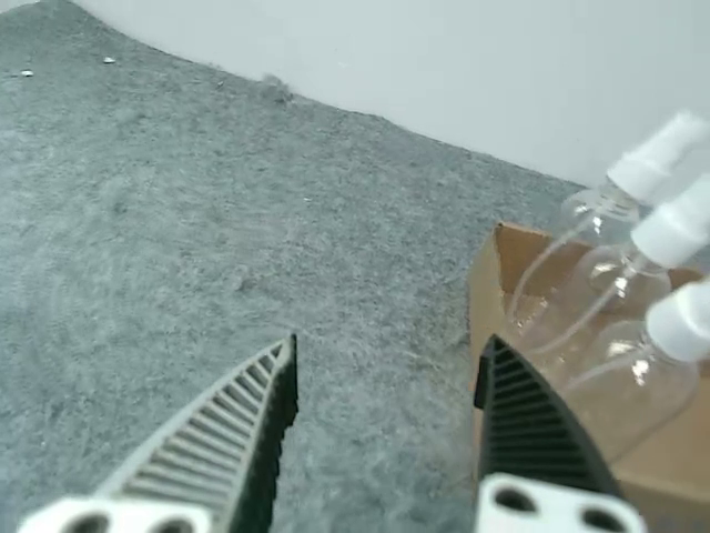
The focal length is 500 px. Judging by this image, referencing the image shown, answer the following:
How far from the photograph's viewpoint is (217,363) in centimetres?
28.4

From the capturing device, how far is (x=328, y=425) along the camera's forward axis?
0.27m

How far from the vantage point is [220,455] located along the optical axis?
0.09 m

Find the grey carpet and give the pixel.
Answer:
[168,222]

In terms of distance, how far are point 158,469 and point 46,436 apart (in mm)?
191

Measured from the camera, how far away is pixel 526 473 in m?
0.08

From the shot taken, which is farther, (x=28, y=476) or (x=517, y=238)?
(x=517, y=238)

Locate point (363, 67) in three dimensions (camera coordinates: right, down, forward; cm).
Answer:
(1.6, -20.1, 51.4)

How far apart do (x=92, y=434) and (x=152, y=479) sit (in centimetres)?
18.6

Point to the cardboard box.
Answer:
(488,279)

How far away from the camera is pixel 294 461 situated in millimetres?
254

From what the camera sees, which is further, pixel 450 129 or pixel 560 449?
pixel 450 129

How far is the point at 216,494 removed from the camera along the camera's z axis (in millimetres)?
80

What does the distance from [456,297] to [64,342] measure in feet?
0.81

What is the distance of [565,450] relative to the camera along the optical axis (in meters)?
0.09

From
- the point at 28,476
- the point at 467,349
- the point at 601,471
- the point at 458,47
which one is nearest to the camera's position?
the point at 601,471

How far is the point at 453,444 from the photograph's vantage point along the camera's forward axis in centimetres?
28.3

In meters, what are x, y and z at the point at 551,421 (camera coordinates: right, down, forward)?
(0.038, 0.029, 0.095)

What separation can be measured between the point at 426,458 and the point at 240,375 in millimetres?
197
